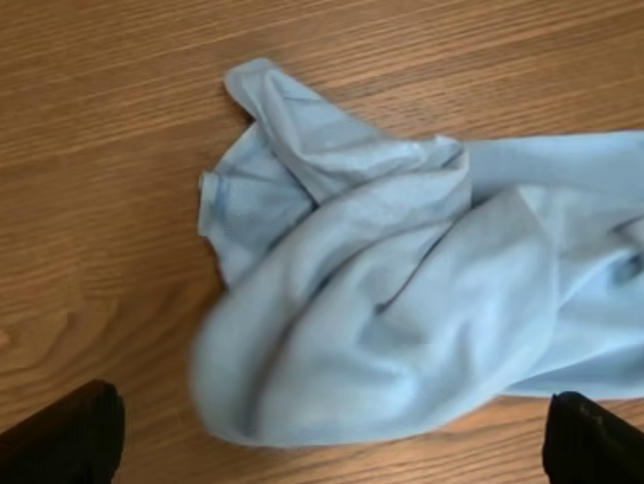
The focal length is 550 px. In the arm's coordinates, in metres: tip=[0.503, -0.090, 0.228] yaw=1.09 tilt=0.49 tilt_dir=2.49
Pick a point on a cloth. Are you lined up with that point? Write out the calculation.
Cloth: pixel (456, 274)
Spot straight below the gripper: (303, 290)
Offset right in the picture: about 0.079 m
Offset up in the picture: about 0.009 m
Picture right, in the arm's axes = (cos(yaw), sin(yaw)) = (cos(1.09), sin(1.09)) = (0.462, 0.887)
Picture up, in the arm's axes = (-sin(yaw), cos(yaw)) = (-0.887, 0.462)
Move = offset right * picture right + offset up * picture up = 0.079 * (0.462, 0.887) + 0.009 * (-0.887, 0.462) = (0.029, 0.074) m
New position = tip + move = (0.503, -0.090) + (0.029, 0.074) = (0.532, -0.016) m
Distance to move = sqrt(0.029^2 + 0.074^2) = 0.079 m
Lined up (within 0.02 m)? 0.079 >= 0.02, so no
